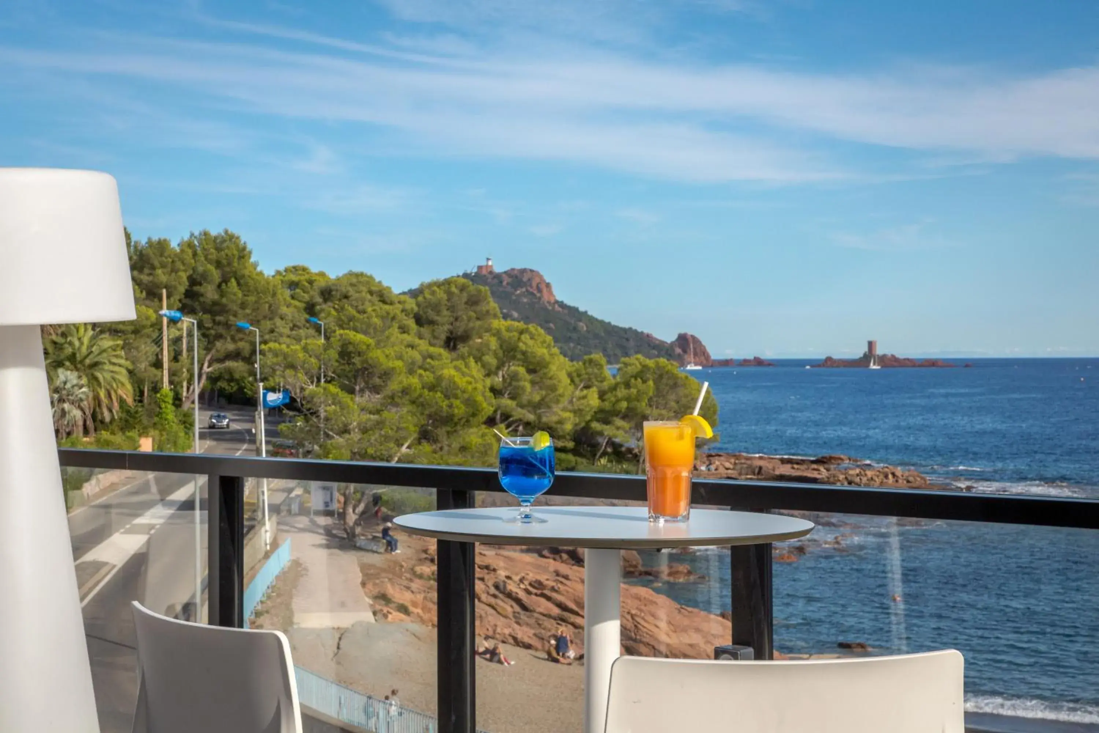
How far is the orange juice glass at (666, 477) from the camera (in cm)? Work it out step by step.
Opposite edges: (669, 421), (669, 521)
True size ≈ 15.5 cm
Apparent size = 521 - 421 = 100 px
Focal length ≈ 1070 px
Distance from the camera = focal length * true size / apparent size = 1070 * 15.5 / 100 = 165.8 cm
